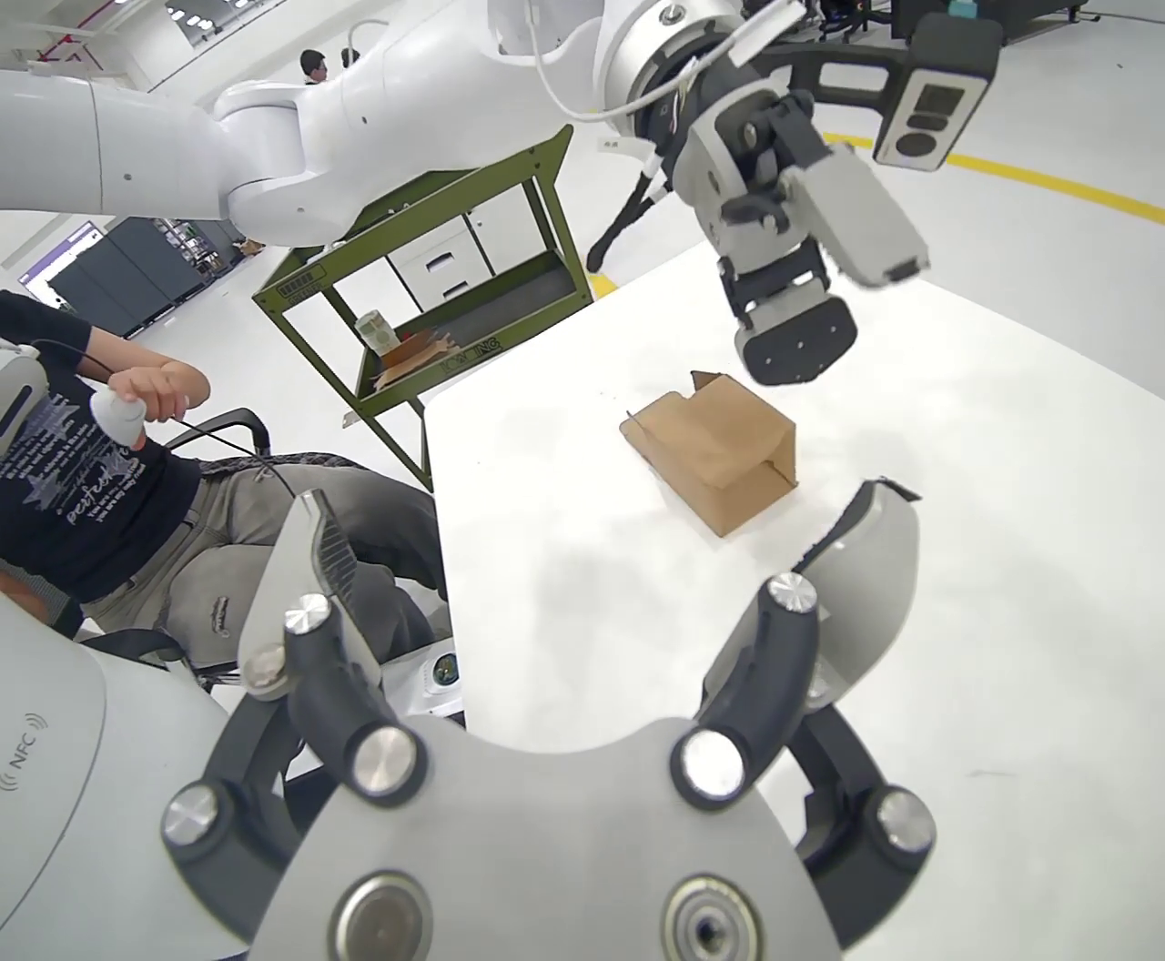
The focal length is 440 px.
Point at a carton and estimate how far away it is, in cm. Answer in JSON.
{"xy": [720, 447], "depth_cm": 33.0}
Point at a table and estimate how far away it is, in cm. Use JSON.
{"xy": [984, 544], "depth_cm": 27.7}
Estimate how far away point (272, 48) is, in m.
4.117
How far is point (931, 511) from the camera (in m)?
0.304
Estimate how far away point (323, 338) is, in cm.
265.3
